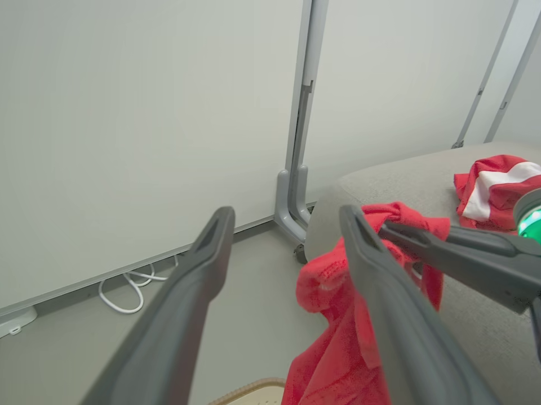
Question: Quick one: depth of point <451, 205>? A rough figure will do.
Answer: Maybe 0.47 m.

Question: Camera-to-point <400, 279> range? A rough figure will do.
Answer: 0.07 m, roughly.

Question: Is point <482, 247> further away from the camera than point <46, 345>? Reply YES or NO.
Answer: NO

